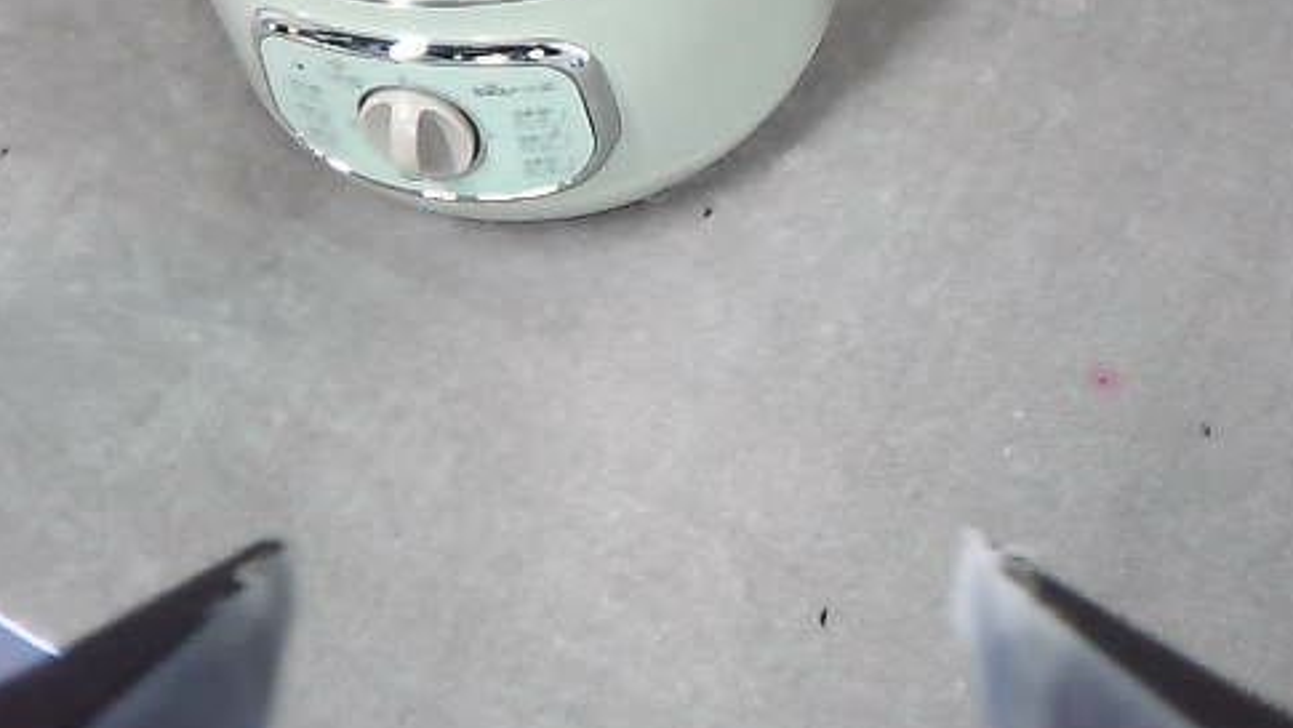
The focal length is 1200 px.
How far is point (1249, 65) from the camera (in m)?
0.484
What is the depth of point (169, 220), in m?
0.488
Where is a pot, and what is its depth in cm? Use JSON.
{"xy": [459, 81], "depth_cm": 37.2}
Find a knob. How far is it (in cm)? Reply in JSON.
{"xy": [419, 129], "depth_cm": 38.2}
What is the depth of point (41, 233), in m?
0.489
